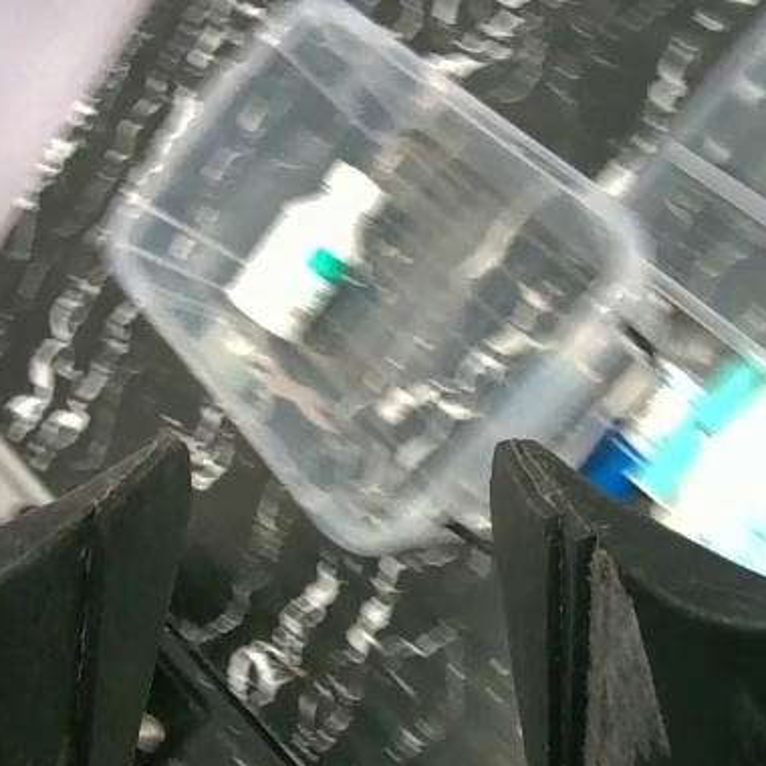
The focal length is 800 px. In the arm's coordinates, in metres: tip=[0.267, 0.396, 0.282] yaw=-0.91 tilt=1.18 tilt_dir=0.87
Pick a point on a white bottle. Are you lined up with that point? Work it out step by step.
White bottle: at (293, 275)
Where the gripper would land if it went straight down: (598, 517)
Offset right in the picture ≈ -0.145 m
Offset up in the picture ≈ 0.131 m
Picture right, in the arm's axes = (cos(yaw), sin(yaw)) = (cos(-0.91), sin(-0.91)) = (0.614, -0.790)
Picture up, in the arm's axes = (-sin(yaw), cos(yaw)) = (0.790, 0.614)
Move = offset right * picture right + offset up * picture up = -0.145 * (0.614, -0.790) + 0.131 * (0.790, 0.614) = (0.014, 0.195) m
Goal = tip + move = (0.267, 0.396) + (0.014, 0.195) = (0.281, 0.591) m
Length of the move = sqrt(0.014^2 + 0.195^2) = 0.196 m
Lined up (within 0.02 m)? 0.196 >= 0.02, so no
